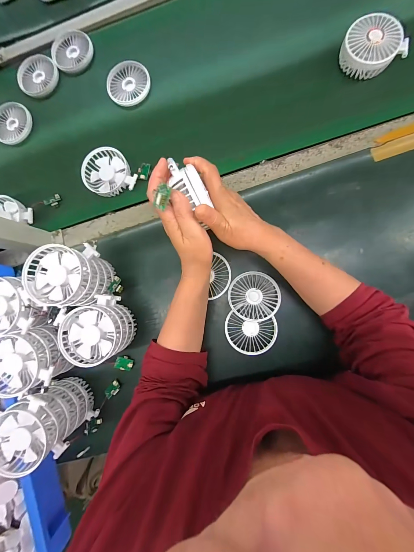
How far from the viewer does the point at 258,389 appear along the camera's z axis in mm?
334

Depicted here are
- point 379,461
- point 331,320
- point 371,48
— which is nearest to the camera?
point 379,461

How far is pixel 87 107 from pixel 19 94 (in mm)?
153

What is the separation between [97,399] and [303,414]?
1.278 ft

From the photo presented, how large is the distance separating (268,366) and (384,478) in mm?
265

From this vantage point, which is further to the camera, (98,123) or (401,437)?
(98,123)

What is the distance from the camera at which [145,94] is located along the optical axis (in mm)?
494

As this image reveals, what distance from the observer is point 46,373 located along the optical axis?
363 millimetres

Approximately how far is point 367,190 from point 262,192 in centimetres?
18.4

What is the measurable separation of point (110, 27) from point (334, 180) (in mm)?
556

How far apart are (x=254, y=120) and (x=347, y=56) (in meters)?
0.18

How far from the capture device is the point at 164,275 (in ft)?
1.56

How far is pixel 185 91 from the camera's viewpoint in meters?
0.48

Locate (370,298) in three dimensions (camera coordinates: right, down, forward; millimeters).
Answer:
(224, 31, 332)

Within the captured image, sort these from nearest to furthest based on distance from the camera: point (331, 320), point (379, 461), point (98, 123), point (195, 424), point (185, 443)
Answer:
point (379, 461) < point (185, 443) < point (195, 424) < point (331, 320) < point (98, 123)

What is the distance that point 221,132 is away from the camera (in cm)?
52.3

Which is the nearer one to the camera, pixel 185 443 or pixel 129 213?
pixel 185 443

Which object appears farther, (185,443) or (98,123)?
(98,123)

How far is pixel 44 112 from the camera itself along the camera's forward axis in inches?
20.61

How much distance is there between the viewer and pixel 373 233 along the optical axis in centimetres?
43.2

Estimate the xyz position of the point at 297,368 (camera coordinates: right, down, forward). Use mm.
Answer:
(160, 162, 426)

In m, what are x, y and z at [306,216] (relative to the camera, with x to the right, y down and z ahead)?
(0.178, -0.107, 0.435)

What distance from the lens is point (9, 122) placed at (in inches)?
20.53
